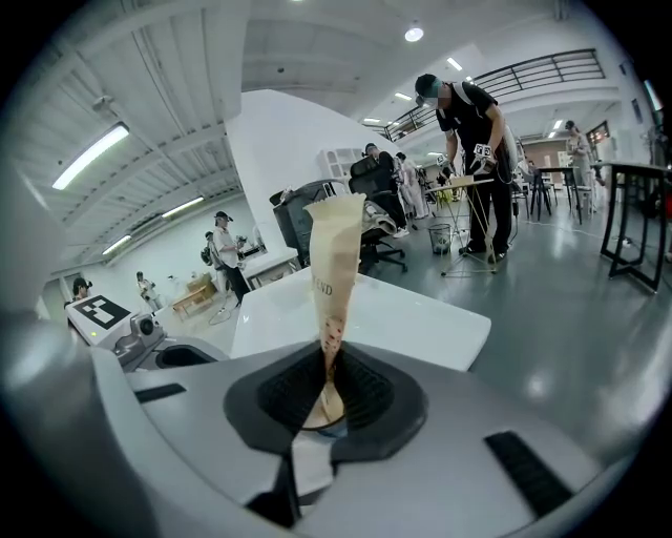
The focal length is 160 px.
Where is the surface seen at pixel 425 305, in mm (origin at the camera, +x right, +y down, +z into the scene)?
(174, 76, 277)

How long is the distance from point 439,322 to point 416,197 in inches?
139.12

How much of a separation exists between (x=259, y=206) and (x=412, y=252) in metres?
1.897

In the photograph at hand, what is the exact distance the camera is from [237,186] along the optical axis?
13.382 ft

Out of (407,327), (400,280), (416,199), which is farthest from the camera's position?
(416,199)

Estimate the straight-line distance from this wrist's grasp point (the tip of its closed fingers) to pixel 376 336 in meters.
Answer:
0.183

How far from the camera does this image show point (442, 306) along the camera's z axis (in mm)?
255

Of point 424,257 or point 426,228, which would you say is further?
point 426,228

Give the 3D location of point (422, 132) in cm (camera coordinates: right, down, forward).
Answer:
(290.9, -441.5, 396.4)

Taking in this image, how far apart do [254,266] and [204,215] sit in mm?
4338

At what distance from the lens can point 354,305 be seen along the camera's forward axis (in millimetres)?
363

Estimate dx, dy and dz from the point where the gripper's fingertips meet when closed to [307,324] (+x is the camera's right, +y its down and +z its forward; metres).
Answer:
(-0.060, 0.088, 0.258)

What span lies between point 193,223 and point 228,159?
245.9 centimetres

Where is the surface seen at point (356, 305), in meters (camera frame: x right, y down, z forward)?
(0.049, 0.092, 0.360)

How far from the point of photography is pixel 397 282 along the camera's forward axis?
1277 millimetres

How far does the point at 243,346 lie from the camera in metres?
0.341

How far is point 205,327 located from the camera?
222.7cm

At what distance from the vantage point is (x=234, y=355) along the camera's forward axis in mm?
313

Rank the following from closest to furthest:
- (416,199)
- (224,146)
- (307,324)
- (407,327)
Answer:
(407,327)
(307,324)
(224,146)
(416,199)

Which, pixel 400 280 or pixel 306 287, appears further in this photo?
pixel 400 280

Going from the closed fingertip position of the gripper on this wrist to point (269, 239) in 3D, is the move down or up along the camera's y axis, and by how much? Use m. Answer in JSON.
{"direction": "up", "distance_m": 0.385}

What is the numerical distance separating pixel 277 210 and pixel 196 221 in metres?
3.980

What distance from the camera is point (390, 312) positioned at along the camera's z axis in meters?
0.299

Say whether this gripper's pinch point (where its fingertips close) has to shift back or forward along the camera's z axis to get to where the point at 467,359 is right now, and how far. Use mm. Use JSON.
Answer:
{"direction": "forward", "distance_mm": 52}

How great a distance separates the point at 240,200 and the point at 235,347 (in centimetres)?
513.4

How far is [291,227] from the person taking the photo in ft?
5.887

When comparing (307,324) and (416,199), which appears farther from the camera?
(416,199)
